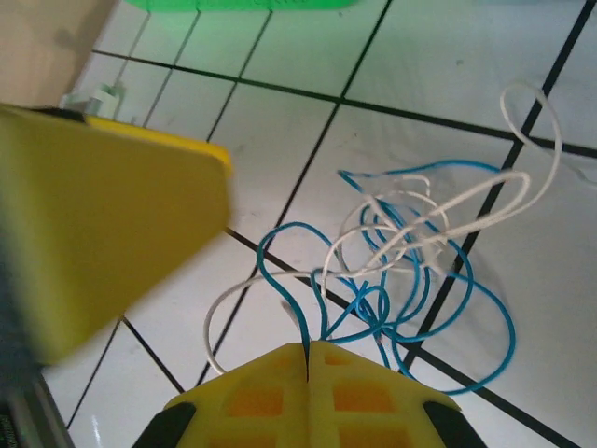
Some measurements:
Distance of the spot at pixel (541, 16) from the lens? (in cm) 16.3 centimeters
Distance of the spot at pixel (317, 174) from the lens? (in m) 0.211 meters
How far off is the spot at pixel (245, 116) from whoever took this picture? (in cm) 25.9 centimeters
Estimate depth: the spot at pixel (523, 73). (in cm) 16.1 centimeters
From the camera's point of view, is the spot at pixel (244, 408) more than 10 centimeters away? no
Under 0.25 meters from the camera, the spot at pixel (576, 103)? yes
